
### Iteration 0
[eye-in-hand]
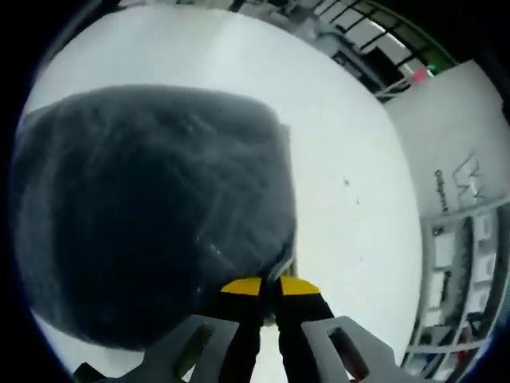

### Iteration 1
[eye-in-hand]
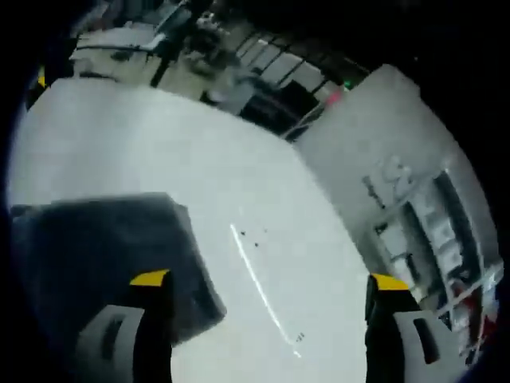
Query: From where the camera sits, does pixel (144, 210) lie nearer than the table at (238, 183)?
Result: Yes
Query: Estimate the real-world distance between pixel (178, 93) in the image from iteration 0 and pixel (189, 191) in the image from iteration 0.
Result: 3.8 in
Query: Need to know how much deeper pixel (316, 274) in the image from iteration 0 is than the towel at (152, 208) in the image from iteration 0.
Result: 2.3 in
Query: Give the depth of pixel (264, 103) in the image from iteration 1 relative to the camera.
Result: 74.0 in
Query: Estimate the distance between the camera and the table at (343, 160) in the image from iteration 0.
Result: 8.8 in
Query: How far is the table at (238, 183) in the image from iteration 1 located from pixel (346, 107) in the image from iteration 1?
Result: 94.6 in
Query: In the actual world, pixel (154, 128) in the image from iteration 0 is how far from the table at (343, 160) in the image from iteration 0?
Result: 9.2 in
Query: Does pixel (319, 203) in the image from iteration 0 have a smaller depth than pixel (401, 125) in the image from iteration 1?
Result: Yes
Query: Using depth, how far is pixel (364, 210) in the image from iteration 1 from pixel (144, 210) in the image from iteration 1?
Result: 95.2 in
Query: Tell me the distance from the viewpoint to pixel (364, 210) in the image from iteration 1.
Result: 81.1 in
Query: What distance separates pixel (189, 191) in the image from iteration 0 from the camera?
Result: 4.3 in
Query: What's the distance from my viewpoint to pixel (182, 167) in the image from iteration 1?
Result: 11.5 in
